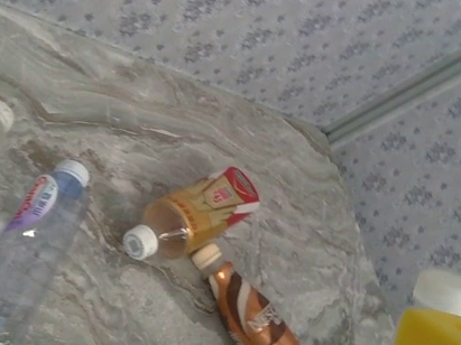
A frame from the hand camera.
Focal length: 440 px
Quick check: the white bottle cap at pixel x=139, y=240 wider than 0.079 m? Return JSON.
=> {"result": false}
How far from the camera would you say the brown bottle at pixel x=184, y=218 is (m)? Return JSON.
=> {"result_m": 0.433}
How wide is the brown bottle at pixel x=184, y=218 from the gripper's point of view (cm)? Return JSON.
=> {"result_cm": 6.2}
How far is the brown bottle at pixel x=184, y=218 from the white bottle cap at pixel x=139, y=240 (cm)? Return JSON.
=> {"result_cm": 5.0}
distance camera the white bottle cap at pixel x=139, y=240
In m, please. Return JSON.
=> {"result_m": 0.414}
